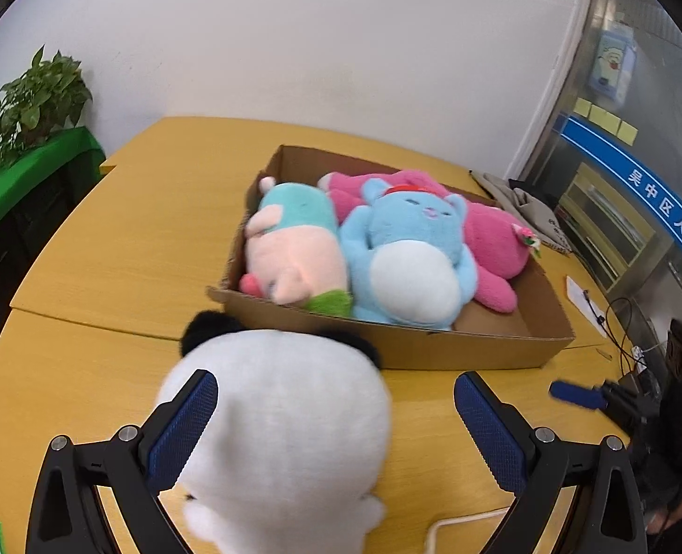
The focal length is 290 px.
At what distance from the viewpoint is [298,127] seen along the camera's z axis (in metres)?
0.81

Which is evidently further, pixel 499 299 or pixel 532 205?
pixel 532 205

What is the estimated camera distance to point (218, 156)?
0.54m

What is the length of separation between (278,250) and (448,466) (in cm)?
26.9

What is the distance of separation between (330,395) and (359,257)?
176 mm

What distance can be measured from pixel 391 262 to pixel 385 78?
0.77m

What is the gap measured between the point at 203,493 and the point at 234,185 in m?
0.47

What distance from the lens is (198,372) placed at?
100 mm

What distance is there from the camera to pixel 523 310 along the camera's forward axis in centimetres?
41.9

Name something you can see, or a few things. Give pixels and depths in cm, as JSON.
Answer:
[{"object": "cardboard box", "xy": [434, 345], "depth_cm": 25.9}, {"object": "white panda plush", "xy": [284, 439], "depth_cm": 12.3}, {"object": "desk", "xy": [120, 256], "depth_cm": 29.7}]

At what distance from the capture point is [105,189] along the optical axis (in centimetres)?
38.4

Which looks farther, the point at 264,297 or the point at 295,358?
the point at 264,297

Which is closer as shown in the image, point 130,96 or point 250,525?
point 250,525

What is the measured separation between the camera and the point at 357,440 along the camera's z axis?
137 mm

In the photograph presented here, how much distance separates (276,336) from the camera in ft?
0.58

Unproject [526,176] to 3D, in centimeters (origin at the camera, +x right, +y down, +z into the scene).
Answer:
(79.9, -43.8, 99.8)

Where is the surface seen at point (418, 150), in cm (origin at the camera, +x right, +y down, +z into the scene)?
(27.7, -45.4, 93.1)

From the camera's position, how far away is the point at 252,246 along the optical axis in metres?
0.26
